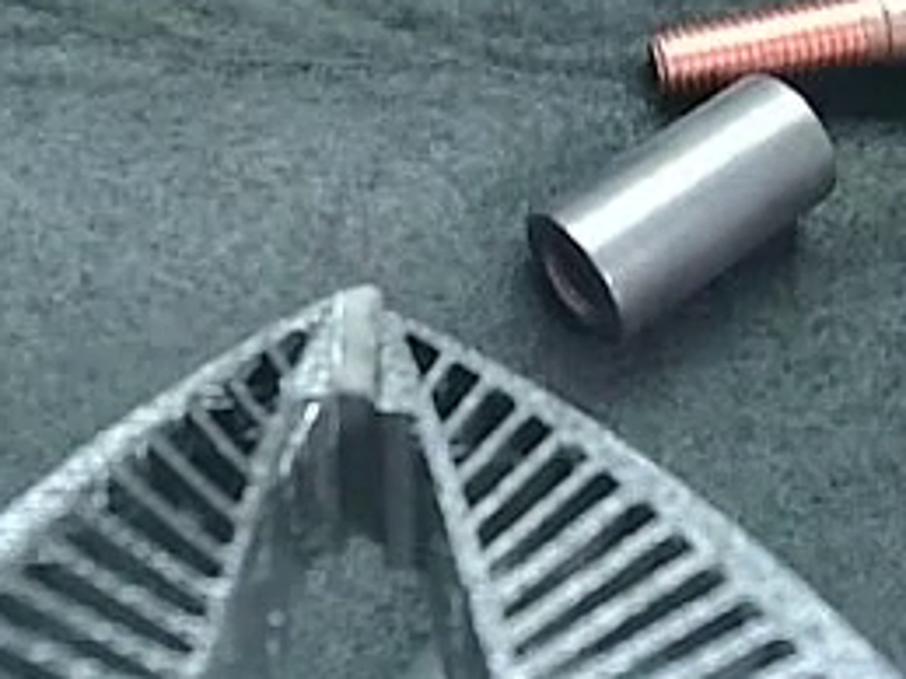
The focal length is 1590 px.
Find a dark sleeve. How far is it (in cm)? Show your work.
Pixel: (687, 215)
Edge pixels: (554, 296), (819, 119)
Size in pixels = √((819 - 554)² + (296 - 119)²) = 319 px
Actual size ≈ 3.7 cm
Depth = focal length · actual size / size in pixels = 1590 · 3.7 / 319 = 18.4 cm
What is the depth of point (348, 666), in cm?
16.5
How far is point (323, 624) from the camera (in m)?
0.167
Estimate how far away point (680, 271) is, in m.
0.176
